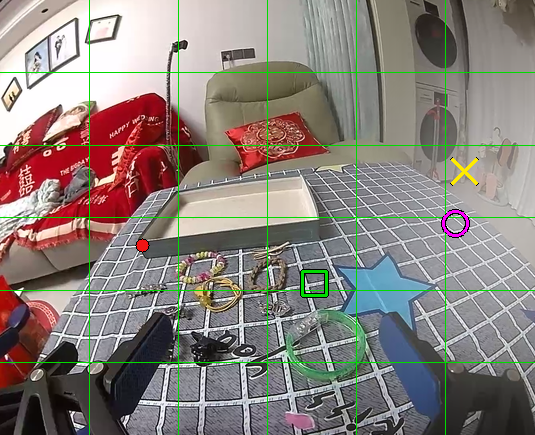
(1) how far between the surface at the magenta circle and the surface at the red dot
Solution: 541 millimeters
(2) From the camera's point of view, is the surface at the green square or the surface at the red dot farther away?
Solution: the surface at the red dot
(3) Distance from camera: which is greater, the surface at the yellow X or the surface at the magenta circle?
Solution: the surface at the yellow X
